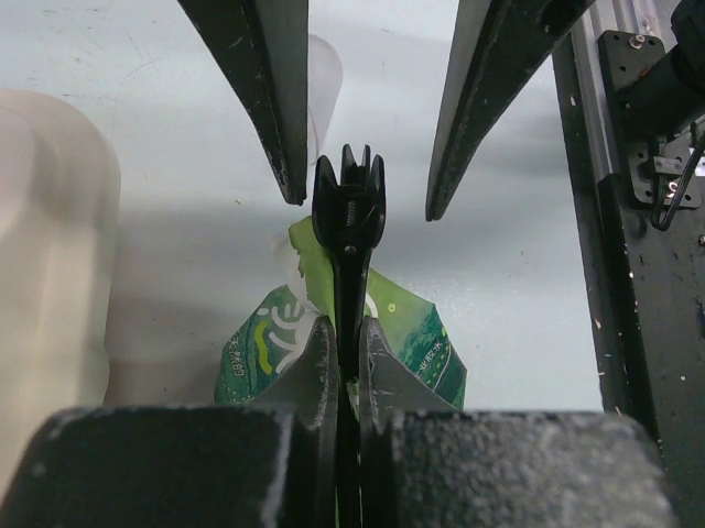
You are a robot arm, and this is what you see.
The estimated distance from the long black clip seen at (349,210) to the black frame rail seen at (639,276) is 13.1 inches.
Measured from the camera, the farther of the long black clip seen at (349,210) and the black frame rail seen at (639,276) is the black frame rail.
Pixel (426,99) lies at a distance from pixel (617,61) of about 8.1 inches.
